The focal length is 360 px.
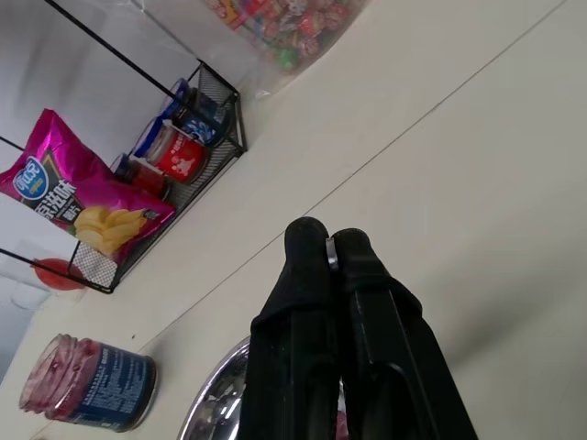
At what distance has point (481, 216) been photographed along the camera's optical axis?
0.524ft

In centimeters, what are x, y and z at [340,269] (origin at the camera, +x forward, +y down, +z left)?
(7.9, 1.1, -1.1)

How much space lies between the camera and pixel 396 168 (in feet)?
0.72

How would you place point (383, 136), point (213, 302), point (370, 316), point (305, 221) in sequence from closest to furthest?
point (370, 316) → point (305, 221) → point (383, 136) → point (213, 302)

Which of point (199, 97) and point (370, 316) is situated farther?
point (199, 97)

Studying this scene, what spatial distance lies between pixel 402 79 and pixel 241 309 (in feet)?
0.68

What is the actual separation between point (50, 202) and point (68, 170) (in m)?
0.05

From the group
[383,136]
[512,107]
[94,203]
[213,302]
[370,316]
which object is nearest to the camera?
[370,316]

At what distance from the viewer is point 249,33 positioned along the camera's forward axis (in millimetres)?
387

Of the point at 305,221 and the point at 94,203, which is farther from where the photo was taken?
the point at 94,203

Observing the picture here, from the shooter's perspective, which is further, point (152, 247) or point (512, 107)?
point (152, 247)

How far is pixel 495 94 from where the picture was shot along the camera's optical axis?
7.54 inches

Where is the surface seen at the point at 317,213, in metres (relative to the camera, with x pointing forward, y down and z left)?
(0.254, -0.005, -0.019)

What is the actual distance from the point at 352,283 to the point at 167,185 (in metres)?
0.53

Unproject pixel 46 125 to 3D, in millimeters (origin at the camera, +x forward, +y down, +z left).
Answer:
(423, -114, 294)

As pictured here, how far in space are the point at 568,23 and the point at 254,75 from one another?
339 mm

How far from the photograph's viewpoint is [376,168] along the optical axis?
233 mm

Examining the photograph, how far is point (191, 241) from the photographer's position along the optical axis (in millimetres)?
396

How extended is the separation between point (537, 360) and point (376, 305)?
0.09 metres

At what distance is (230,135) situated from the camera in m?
0.47

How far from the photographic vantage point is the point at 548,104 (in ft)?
0.54

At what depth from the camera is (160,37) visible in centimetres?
52.7

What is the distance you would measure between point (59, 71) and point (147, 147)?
0.787 ft
